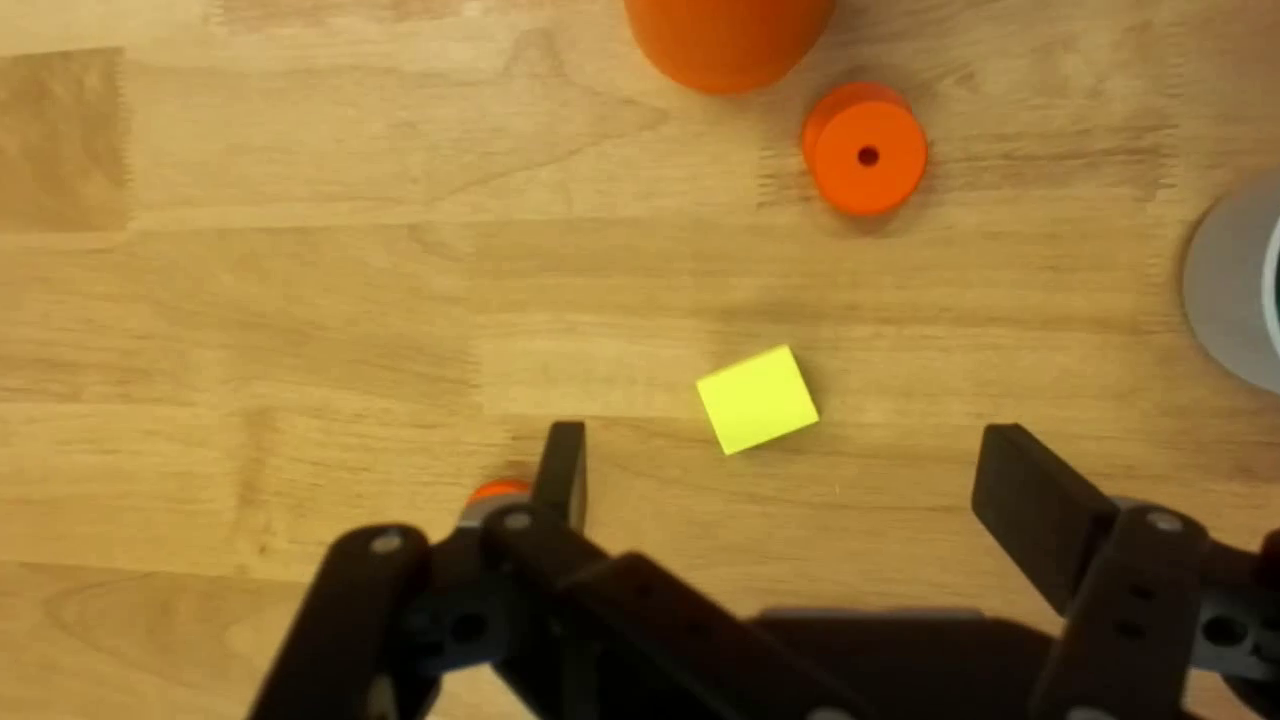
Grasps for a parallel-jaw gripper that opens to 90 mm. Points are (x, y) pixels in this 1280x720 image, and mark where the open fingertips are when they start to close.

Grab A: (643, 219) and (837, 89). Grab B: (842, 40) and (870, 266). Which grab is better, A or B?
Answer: B

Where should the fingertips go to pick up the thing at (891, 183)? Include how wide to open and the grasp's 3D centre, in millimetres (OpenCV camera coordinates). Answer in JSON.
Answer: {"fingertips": [[763, 191], [964, 123]], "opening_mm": 69, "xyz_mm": [75, -71, 253]}

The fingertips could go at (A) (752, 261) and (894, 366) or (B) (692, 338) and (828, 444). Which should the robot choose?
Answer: B

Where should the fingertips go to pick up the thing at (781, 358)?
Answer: [[689, 420], [831, 361]]

